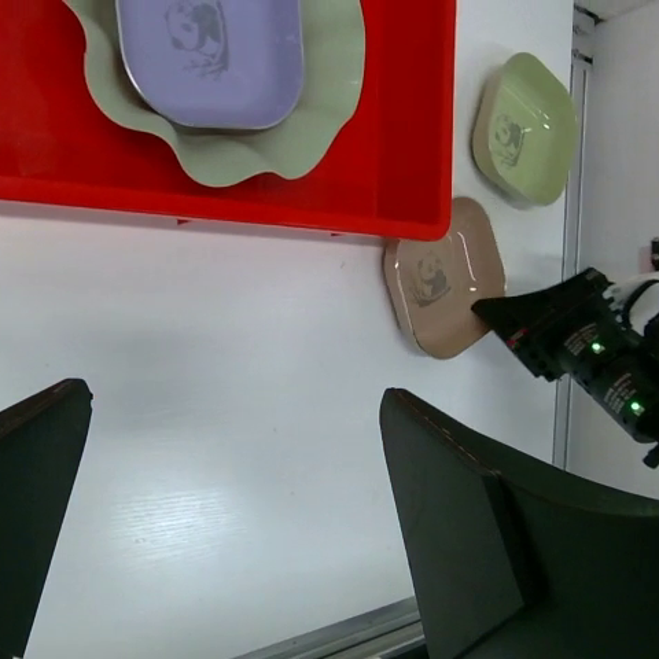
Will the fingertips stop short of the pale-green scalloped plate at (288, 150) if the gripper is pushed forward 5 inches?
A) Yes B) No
A) Yes

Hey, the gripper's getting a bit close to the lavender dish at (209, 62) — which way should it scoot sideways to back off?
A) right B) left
A) right

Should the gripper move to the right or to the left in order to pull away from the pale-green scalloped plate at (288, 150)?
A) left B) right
A) left

